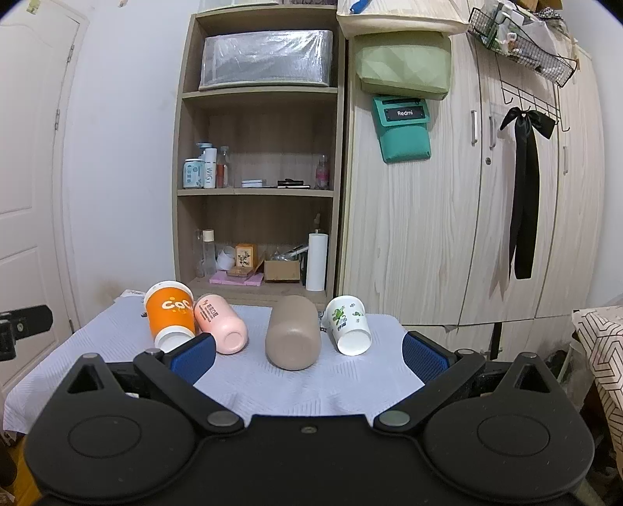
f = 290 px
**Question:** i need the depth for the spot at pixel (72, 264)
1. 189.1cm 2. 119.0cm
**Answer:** 2. 119.0cm

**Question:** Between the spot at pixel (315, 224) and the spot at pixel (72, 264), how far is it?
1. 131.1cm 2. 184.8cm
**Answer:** 1. 131.1cm

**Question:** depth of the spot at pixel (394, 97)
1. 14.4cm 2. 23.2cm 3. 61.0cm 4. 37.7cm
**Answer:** 3. 61.0cm

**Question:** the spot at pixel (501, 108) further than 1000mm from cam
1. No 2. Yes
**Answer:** 1. No

